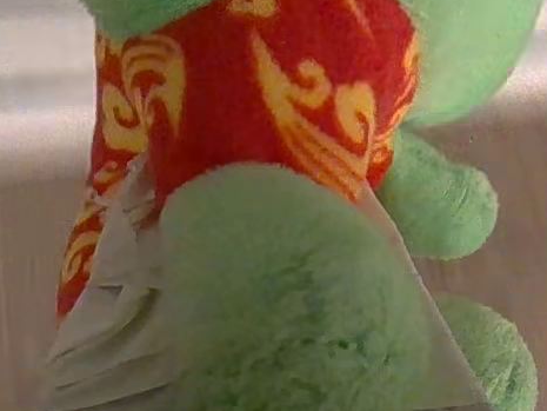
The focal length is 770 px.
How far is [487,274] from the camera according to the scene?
22.69 inches

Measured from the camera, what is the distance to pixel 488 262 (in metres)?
0.577

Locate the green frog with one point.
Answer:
(333, 2)

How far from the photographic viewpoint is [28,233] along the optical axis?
395 millimetres

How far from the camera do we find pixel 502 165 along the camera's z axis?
0.577 m

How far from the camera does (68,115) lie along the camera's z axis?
341mm

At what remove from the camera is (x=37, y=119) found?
1.093 ft
